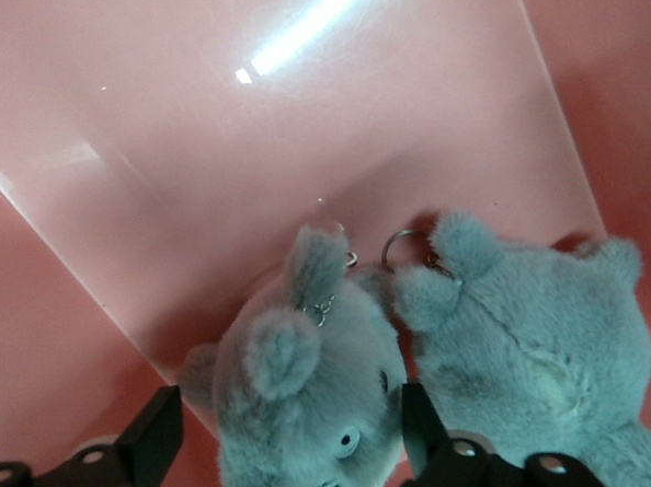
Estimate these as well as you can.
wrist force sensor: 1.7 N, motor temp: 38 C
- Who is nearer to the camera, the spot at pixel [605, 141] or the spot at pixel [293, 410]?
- The spot at pixel [293, 410].
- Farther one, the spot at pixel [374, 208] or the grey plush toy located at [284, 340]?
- The spot at pixel [374, 208].
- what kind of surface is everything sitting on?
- It's a smooth, shiny pink surface.
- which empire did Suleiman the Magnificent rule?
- the Ottoman Empire
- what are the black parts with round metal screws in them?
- They look like the gripper's fingers.
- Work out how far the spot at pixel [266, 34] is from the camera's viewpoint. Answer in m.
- About 0.16 m.
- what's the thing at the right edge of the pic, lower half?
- It's a fluffy grey-blue plush toy.
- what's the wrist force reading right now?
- The wrist force sensor reads 1.7 N.
